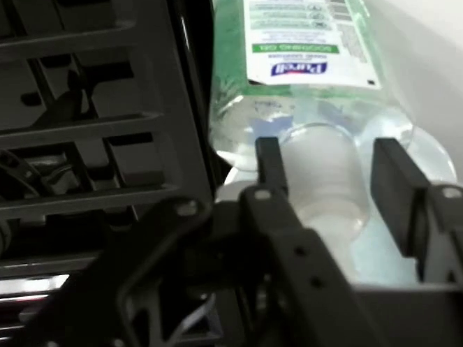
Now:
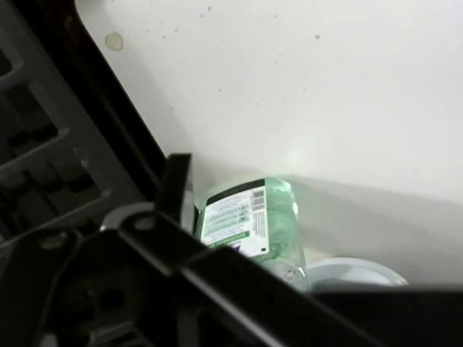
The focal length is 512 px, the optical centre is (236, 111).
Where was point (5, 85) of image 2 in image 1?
out of view
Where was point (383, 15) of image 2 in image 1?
out of view
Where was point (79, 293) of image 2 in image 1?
on the gripper
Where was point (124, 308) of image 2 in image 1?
on the gripper
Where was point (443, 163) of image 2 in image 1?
out of view
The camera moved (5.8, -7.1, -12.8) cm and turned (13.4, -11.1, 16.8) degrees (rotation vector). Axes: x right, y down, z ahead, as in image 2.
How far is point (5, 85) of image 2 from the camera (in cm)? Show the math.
In image 1: out of view, so can't triangulate
Depth ≈ 32.8 cm
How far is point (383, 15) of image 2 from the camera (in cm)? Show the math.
In image 1: out of view, so can't triangulate
Depth ≈ 33.2 cm
